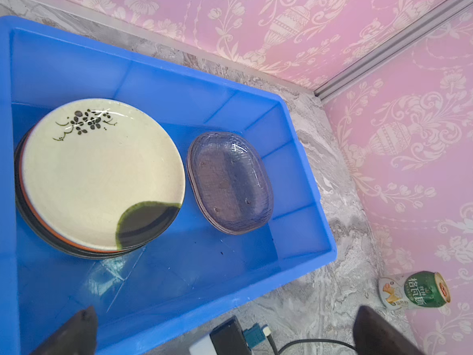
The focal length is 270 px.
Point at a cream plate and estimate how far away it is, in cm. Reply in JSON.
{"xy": [100, 174], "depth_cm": 27.3}
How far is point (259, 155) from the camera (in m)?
0.461
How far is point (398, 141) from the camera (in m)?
0.707
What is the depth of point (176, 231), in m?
0.332
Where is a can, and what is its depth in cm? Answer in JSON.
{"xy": [416, 289], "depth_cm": 53.6}
